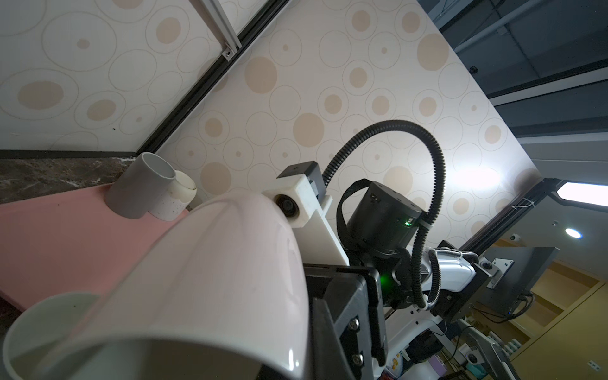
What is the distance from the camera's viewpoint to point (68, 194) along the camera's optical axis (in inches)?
14.57

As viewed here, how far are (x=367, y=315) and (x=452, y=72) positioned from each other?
831 mm

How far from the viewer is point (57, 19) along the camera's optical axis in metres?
0.310

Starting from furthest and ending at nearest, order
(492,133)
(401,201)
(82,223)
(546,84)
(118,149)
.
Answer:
(546,84) → (492,133) → (118,149) → (82,223) → (401,201)

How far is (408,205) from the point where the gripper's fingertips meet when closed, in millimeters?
161

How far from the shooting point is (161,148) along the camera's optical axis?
712 millimetres

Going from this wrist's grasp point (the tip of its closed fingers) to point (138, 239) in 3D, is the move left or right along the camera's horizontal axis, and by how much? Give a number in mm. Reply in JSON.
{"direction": "left", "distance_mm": 327}

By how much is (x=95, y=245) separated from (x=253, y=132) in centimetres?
48.0

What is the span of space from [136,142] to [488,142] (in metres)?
1.148

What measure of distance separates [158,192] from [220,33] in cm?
41.5

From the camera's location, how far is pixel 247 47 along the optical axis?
658mm

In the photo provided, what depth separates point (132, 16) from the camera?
1.251 ft

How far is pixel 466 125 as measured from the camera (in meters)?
0.721

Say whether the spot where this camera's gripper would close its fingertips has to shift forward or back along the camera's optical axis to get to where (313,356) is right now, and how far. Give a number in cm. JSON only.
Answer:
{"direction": "back", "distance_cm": 2.8}

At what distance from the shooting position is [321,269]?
0.169 m

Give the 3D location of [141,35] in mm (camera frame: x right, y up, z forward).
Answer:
(-317, 284, 420)

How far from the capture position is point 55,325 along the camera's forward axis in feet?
0.689

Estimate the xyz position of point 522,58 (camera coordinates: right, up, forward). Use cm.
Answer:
(231.8, 129.0, 222.9)

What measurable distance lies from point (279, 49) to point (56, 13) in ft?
1.626

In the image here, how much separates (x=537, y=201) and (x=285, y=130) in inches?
35.01

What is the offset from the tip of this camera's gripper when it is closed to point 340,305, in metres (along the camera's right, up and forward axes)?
(0.025, -0.015, 0.036)

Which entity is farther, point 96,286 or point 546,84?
point 546,84

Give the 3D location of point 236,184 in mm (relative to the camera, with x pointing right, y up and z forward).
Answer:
(-228, 17, 736)

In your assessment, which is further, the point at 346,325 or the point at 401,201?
the point at 401,201

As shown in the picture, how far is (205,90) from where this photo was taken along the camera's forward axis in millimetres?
663

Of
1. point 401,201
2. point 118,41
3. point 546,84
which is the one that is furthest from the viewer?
point 546,84

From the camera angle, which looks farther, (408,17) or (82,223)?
(408,17)
